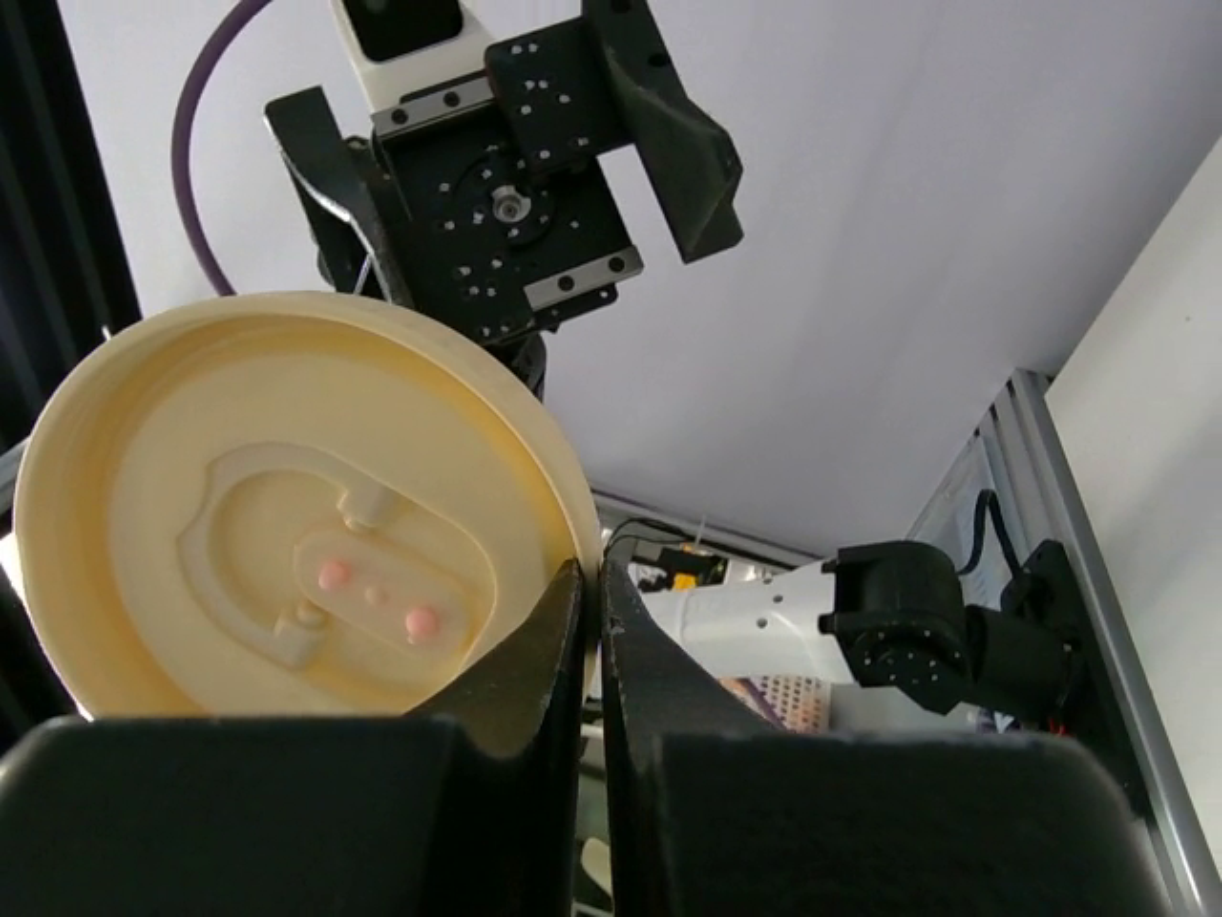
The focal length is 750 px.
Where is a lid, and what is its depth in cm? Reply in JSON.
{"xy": [294, 501], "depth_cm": 15.5}
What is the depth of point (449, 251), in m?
0.271
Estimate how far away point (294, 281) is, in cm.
76.4
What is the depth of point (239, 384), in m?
0.145
